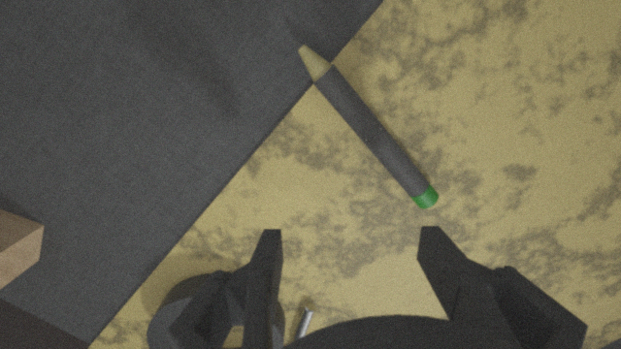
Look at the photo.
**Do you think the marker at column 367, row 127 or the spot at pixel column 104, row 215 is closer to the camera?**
The marker at column 367, row 127 sits closer.

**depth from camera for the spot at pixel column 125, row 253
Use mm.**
It's about 222 mm away.

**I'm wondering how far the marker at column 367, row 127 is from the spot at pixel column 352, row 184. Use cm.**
I'd say 4.8 cm.

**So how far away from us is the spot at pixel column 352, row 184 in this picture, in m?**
About 0.194 m from the camera.

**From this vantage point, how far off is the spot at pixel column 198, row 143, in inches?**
Roughly 7.3 in from the viewpoint.

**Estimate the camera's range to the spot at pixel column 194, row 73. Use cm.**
Around 16.7 cm.

